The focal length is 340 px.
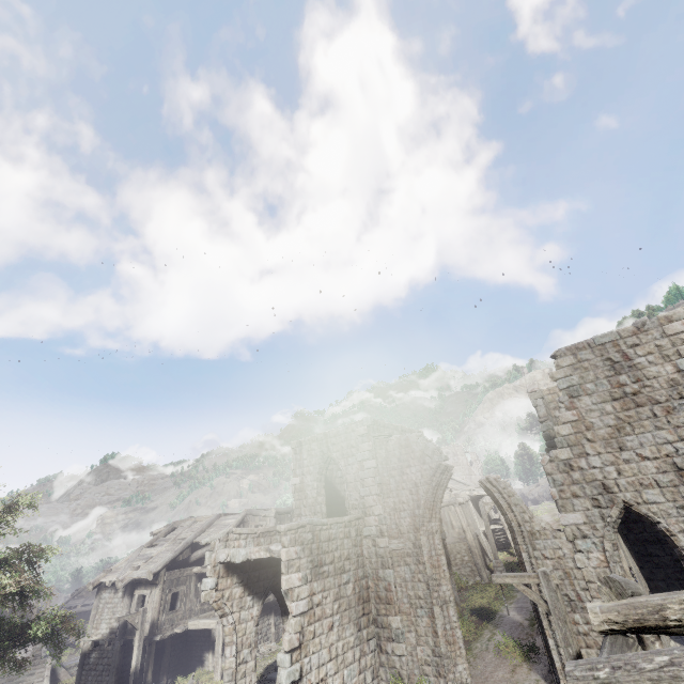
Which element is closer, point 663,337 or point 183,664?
point 663,337

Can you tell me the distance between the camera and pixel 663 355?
11.8 meters

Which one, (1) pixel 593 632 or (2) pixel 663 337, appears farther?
(2) pixel 663 337

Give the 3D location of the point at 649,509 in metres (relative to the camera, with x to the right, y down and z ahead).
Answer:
(9.77, 5.32, 10.88)

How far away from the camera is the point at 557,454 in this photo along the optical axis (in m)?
12.8

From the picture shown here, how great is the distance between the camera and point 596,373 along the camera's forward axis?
12.8 metres

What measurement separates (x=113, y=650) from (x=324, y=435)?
655 inches

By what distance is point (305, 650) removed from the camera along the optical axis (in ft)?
38.8

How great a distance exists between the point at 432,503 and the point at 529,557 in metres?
3.96

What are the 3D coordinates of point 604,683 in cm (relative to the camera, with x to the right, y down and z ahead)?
(307, 399, 400)

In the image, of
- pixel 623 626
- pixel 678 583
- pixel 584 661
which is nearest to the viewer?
pixel 584 661

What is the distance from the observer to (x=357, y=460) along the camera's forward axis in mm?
17562

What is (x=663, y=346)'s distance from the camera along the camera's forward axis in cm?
1190

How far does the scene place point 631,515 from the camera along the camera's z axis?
15055mm

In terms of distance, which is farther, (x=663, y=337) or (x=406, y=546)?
(x=406, y=546)

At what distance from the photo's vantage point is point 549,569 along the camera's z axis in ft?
27.1

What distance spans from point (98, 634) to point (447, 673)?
66.0 feet

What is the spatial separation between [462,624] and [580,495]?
35.1 ft

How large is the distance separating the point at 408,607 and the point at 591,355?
496 inches

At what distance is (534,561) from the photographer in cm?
1209

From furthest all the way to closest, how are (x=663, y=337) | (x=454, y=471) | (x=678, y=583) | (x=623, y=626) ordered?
(x=454, y=471)
(x=678, y=583)
(x=663, y=337)
(x=623, y=626)

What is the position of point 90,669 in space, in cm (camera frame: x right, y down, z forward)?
(-1413, 1839, 1920)

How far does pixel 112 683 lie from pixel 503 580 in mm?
22446
